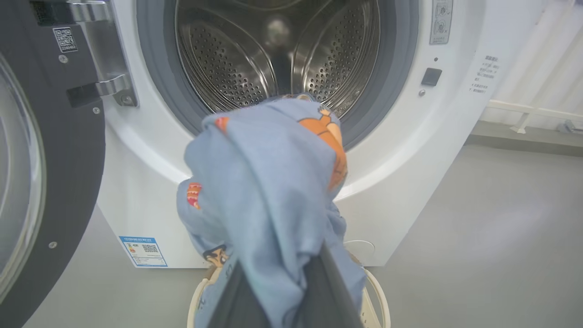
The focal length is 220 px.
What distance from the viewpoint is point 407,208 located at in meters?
0.434

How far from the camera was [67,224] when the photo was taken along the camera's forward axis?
9.10 inches

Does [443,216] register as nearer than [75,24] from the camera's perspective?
No

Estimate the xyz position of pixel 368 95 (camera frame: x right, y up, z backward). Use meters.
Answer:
(0.111, 0.119, -0.333)

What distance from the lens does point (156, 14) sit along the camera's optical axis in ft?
0.771

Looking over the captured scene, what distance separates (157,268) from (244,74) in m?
0.540

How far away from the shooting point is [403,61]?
0.938 feet

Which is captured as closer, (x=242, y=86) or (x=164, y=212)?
(x=164, y=212)

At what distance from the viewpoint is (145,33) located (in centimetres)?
24.4

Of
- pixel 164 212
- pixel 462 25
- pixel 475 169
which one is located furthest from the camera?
pixel 475 169

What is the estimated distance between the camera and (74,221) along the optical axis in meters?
0.239

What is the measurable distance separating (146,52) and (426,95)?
374 millimetres

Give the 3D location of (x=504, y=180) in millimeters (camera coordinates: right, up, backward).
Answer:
(1011, -29, -1038)

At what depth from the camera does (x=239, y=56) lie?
0.582 m

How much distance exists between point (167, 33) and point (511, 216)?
1.181 meters

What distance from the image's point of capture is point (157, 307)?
1.474ft

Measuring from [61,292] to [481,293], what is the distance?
3.270ft

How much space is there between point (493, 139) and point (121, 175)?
1.801 m

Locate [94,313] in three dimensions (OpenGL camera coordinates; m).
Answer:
(-0.407, -0.282, -0.422)

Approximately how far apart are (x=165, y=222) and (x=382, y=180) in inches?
15.58

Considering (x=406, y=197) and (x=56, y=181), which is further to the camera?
(x=406, y=197)

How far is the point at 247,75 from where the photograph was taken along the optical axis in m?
0.607

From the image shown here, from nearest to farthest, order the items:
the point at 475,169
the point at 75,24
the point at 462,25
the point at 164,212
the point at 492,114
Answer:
1. the point at 75,24
2. the point at 462,25
3. the point at 164,212
4. the point at 475,169
5. the point at 492,114
